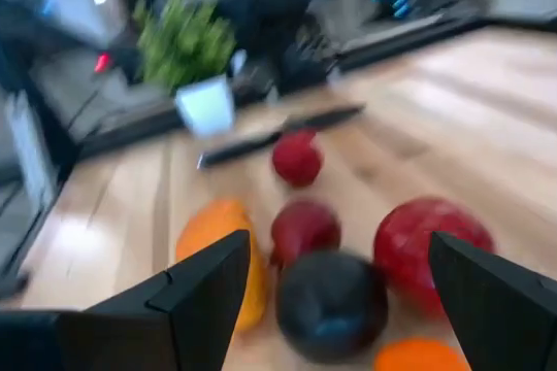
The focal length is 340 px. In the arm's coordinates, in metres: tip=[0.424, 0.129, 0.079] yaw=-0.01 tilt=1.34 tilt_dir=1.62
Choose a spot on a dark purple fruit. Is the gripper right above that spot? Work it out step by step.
Dark purple fruit: pixel (332, 304)
Going straight down, the gripper lands at: (371, 355)
Offset right in the picture ≈ -0.013 m
Offset up in the picture ≈ 0.017 m
Picture right, in the arm's axes = (cos(yaw), sin(yaw)) = (cos(-0.01), sin(-0.01)) = (1.000, -0.010)
Picture up, in the arm's axes = (-sin(yaw), cos(yaw)) = (0.010, 1.000)
Move = offset right × picture right + offset up × picture up = -0.013 × (1.000, -0.010) + 0.017 × (0.010, 1.000) = (-0.013, 0.017) m
New position = tip + move = (0.424, 0.129) + (-0.013, 0.017) = (0.411, 0.146) m
Length of the move = √((-0.013)² + 0.017²) = 0.021 m
Lined up (within 0.02 m)? 0.021 ≥ 0.02, so no
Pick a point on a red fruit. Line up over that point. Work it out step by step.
Red fruit: pixel (306, 225)
Going straight down, the gripper lands at: (371, 355)
Offset right in the picture ≈ -0.027 m
Offset up in the picture ≈ 0.082 m
Picture right, in the arm's axes = (cos(yaw), sin(yaw)) = (cos(-0.01), sin(-0.01)) = (1.000, -0.010)
Picture up, in the arm's axes = (-sin(yaw), cos(yaw)) = (0.010, 1.000)
Move = offset right × picture right + offset up × picture up = -0.027 × (1.000, -0.010) + 0.082 × (0.010, 1.000) = (-0.026, 0.082) m
New position = tip + move = (0.424, 0.129) + (-0.026, 0.082) = (0.398, 0.211) m
Length of the move = √((-0.026)² + 0.082²) = 0.086 m
Lined up before the move (within 0.02 m)? 0.086 ≥ 0.02, so no
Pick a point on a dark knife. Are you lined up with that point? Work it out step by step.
Dark knife: pixel (321, 122)
Going straight down, the gripper lands at: (371, 355)
Offset right in the picture ≈ -0.018 m
Offset up in the picture ≈ 0.298 m
Picture right, in the arm's axes = (cos(yaw), sin(yaw)) = (cos(-0.01), sin(-0.01)) = (1.000, -0.010)
Picture up, in the arm's axes = (-sin(yaw), cos(yaw)) = (0.010, 1.000)
Move = offset right × picture right + offset up × picture up = -0.018 × (1.000, -0.010) + 0.298 × (0.010, 1.000) = (-0.015, 0.298) m
New position = tip + move = (0.424, 0.129) + (-0.015, 0.298) = (0.409, 0.427) m
Length of the move = √((-0.015)² + 0.298²) = 0.298 m
Lined up (within 0.02 m)? 0.298 ≥ 0.02, so no
